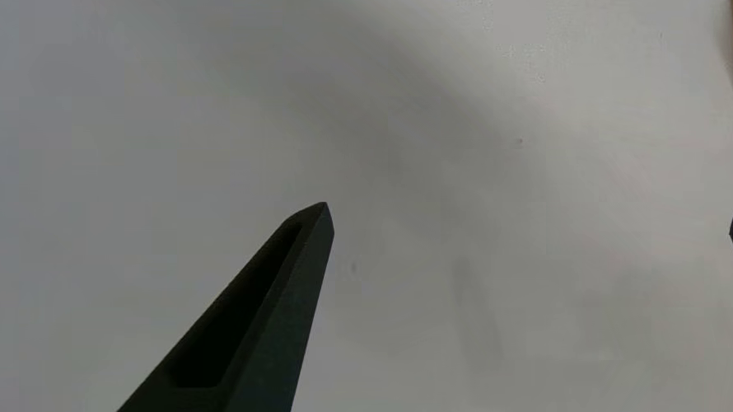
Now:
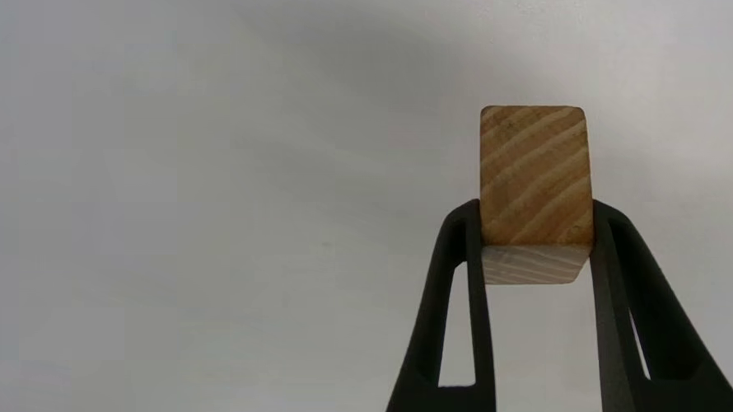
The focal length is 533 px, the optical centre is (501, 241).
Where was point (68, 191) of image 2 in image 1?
[262, 12]
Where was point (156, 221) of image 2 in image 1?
[339, 70]
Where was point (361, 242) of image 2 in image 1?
[533, 147]
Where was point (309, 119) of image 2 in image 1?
[534, 2]
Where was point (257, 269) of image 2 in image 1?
[421, 150]
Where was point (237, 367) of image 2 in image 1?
[356, 257]
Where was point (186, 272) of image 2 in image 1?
[347, 135]
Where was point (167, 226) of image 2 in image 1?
[349, 78]
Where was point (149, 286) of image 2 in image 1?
[302, 141]
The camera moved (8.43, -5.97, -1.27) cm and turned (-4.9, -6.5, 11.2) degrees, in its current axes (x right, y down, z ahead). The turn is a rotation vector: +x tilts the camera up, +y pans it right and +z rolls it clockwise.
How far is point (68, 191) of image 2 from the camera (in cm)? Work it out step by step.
Same point in image 1: (262, 12)
Lens distortion: small
With the camera's turn undone = (262, 12) rotated by (4.9, 6.5, -11.2) degrees = (281, 14)
Shift in x = 281 - 68 = 213 px
Pixels from centre = 281 - 501 = -220 px
Depth = (focal length * move right - pixels from centre * move ahead) / shift = (533 * 8.43 - (-220) * (-1.27)) / 213 = (4493.19 - 279.4) / 213 = 4213.79 / 213 = 19.8 cm
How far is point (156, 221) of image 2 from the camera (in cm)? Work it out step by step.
Same point in image 1: (339, 70)
Lens distortion: small
With the camera's turn undone = (339, 70) rotated by (4.9, 6.5, -11.2) degrees = (365, 54)
Shift in x = 365 - 156 = 209 px
Pixels from centre = 365 - 501 = -136 px
Depth = (focal length * move right - pixels from centre * move ahead) / shift = (533 * 8.43 - (-136) * (-1.27)) / 209 = (4493.19 - 172.72) / 209 = 4320.47 / 209 = 20.7 cm
